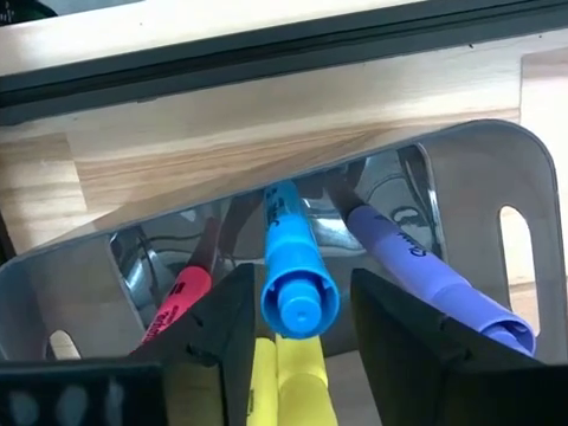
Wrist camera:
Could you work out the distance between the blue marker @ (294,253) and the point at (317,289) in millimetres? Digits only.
11
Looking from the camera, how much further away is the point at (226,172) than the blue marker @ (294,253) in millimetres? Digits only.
107
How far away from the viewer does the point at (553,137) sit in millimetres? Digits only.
203
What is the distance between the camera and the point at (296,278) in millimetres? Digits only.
87
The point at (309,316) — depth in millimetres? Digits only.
82
